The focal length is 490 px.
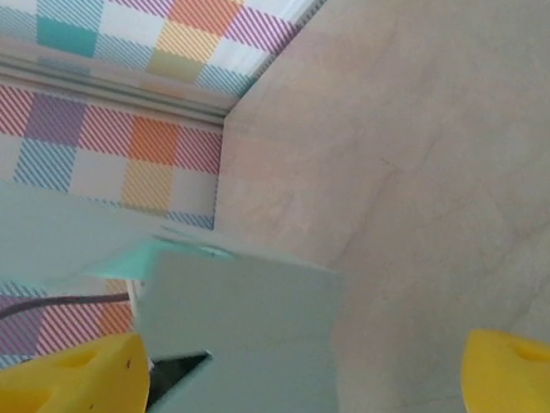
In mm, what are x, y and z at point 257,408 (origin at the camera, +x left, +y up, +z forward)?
(8, -93, 234)

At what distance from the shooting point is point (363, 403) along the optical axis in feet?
1.343

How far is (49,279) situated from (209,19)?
65.0cm

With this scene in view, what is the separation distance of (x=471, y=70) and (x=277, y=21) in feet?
1.366

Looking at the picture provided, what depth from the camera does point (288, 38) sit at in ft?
2.412

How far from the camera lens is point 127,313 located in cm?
86.5

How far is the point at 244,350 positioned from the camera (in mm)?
226

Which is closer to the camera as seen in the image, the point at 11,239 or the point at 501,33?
the point at 11,239

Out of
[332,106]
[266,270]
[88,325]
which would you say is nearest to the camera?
[266,270]

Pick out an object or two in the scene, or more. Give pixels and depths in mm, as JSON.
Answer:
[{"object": "box", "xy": [244, 358], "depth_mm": 226}]

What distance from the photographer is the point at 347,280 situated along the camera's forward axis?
0.459 metres

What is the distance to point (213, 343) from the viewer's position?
0.204 metres

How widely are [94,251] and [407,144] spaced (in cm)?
31.4

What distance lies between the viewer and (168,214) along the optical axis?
0.933 meters

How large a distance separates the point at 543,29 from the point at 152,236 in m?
0.274

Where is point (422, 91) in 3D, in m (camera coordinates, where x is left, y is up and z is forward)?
(-0.122, 0.095, 0.397)

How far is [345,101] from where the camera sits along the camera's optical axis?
51.7 centimetres

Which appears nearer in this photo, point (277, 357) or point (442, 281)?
point (277, 357)
